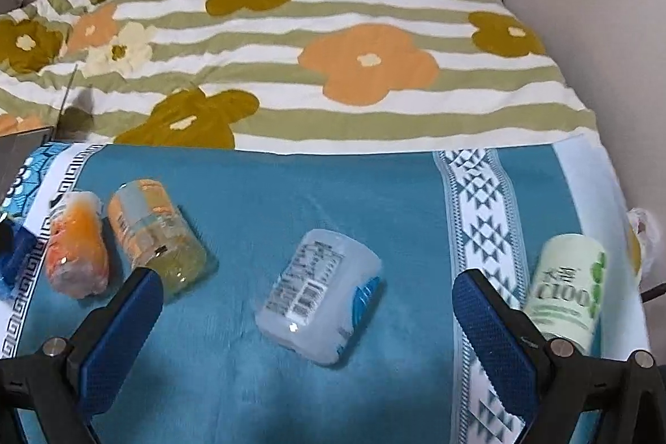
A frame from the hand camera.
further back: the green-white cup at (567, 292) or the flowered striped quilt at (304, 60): The flowered striped quilt.
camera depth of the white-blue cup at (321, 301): 19.0 cm.
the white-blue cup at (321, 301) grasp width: 5.6 cm.
